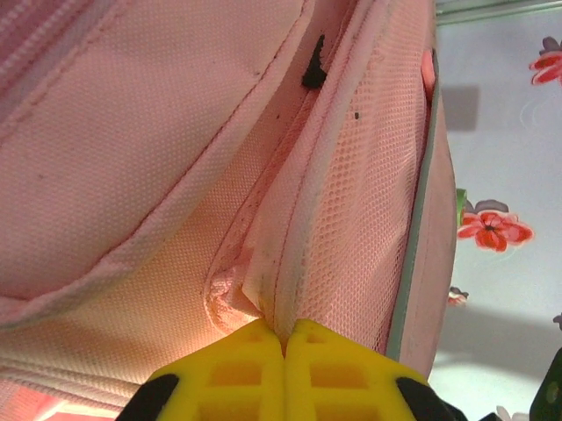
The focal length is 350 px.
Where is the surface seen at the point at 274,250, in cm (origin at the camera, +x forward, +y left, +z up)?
(8.0, 0.2, -0.9)

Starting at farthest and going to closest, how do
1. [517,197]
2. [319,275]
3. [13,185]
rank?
[517,197], [319,275], [13,185]

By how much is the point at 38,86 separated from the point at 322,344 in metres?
0.075

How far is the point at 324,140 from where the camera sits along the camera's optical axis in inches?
3.24

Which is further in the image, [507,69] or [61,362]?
[507,69]

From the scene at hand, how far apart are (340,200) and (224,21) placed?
0.050 m

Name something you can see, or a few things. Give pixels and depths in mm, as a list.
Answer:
- backpack [132, 158]: 69 mm

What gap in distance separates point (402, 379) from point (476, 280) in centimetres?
63.0

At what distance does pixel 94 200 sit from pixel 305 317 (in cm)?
5.1

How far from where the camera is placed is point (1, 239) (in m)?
0.060

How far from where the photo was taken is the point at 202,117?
75mm

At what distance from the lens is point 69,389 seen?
79 mm

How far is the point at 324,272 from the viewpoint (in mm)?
83

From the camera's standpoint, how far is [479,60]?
1.920ft

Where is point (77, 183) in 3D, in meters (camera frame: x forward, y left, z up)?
(0.065, 0.038, 0.005)

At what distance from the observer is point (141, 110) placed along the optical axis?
6.9 cm

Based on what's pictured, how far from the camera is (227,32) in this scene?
79mm

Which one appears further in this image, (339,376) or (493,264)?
(493,264)
